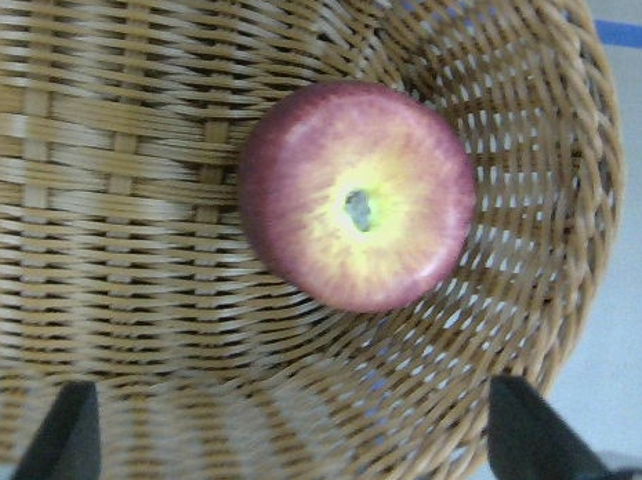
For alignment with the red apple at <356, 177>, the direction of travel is right.
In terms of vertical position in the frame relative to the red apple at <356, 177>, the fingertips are further down.
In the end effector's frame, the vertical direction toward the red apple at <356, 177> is up.
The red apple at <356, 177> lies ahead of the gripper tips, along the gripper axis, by 1.7 in.
